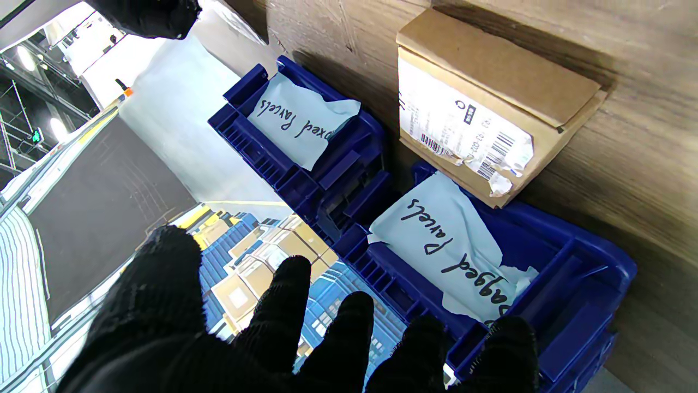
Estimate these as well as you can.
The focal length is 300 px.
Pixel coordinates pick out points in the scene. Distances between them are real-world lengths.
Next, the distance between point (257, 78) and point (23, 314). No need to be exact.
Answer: About 82 cm.
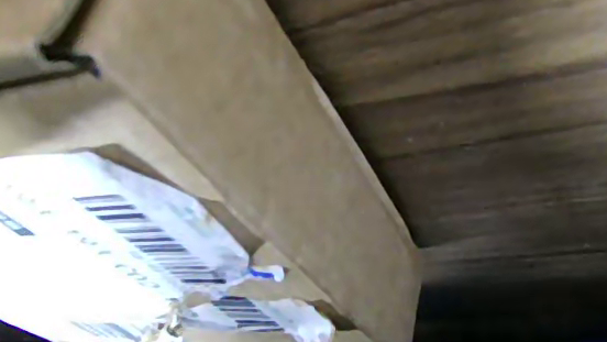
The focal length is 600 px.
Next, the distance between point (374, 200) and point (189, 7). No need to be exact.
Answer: About 6 cm.
